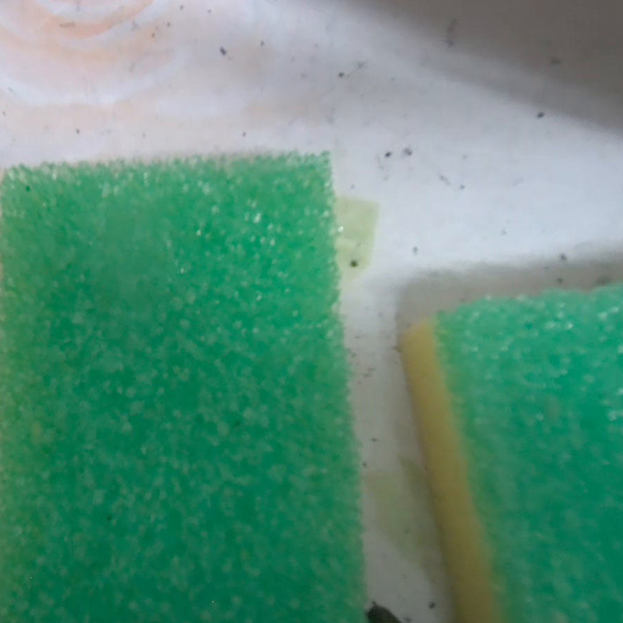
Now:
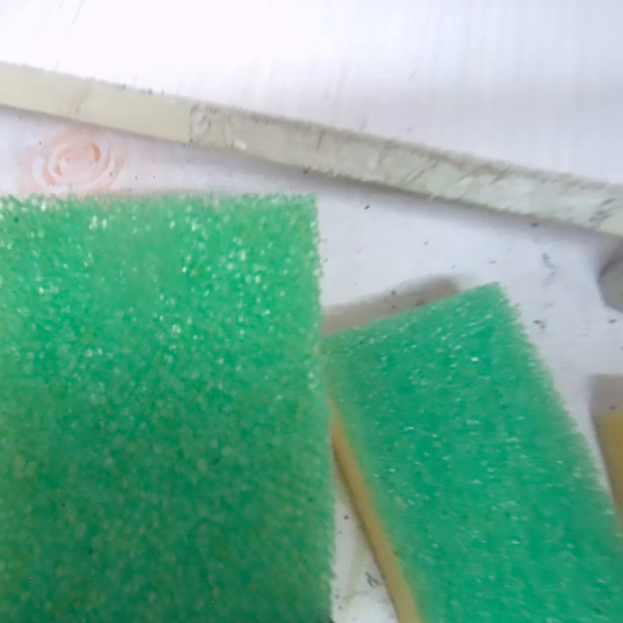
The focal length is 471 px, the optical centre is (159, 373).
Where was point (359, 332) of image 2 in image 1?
[526, 307]
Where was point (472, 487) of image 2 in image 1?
out of view
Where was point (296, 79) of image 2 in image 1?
out of view
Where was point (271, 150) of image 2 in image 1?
out of view
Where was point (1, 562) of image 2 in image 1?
moved
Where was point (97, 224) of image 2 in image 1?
moved
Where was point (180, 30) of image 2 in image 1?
out of view
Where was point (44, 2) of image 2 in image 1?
out of view
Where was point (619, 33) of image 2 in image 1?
out of view
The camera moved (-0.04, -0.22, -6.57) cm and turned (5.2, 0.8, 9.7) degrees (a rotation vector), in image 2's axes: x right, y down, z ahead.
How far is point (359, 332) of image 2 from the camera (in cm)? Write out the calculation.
Same point in image 1: (526, 307)
Lens distortion: small
Corrected for the turn = (526, 307) rotated by (-5.2, -0.8, -9.7) degrees = (498, 292)
Parallax in x = 498 - 359 = 139 px
Pixels from centre = 498 - 159 = 339 px
Depth = (focal length · move right - pixels from centre · move ahead) / parallax = (471 · (-0.04) - 339 · (-6.57)) / 139 = (-18.84 - (-2227.23)) / 139 = 2208.39 / 139 = 15.9 cm
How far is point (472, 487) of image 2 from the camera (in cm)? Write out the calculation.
Same point in image 1: out of view, so can't triangulate
Estimated depth ≈ 14.4 cm
